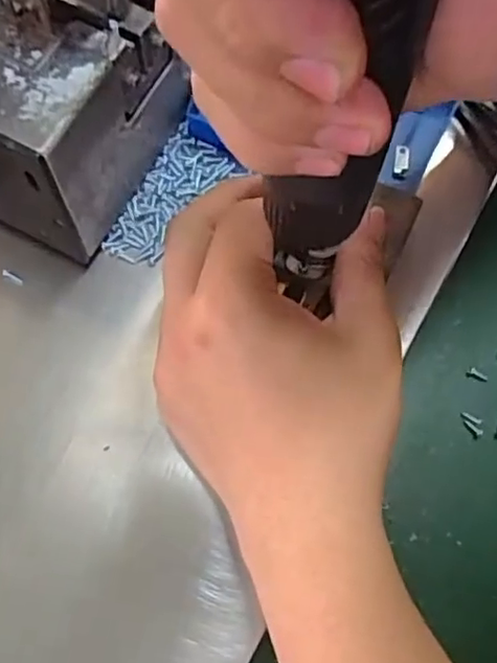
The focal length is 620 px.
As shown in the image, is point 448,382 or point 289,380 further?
point 448,382

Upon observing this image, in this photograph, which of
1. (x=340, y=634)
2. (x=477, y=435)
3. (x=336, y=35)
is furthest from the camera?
(x=477, y=435)

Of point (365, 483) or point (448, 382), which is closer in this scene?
point (365, 483)

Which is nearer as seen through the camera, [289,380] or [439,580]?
[289,380]

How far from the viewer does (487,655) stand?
25.1 cm

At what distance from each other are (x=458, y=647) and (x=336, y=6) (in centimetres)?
24.6

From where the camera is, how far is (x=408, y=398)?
0.297 meters

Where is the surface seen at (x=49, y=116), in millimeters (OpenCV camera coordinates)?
(-70, -71, 230)

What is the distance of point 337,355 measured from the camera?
0.215 m

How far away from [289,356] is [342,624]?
0.289ft

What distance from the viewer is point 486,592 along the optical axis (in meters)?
0.264

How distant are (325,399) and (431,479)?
0.344 feet

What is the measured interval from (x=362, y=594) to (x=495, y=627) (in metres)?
0.109

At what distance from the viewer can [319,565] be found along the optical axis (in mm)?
191

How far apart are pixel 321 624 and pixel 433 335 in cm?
16.4

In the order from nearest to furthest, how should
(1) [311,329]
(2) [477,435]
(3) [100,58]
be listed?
(1) [311,329]
(3) [100,58]
(2) [477,435]

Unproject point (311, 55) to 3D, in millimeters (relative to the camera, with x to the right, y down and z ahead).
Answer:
(11, -46, 120)

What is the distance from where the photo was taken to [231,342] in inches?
8.04

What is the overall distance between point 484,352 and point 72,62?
216 mm

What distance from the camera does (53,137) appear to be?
0.746 feet

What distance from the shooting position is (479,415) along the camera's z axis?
0.962 ft

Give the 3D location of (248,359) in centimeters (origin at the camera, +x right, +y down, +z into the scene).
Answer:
(0.0, 1.2, 20.4)

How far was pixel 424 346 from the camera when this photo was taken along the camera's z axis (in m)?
0.306
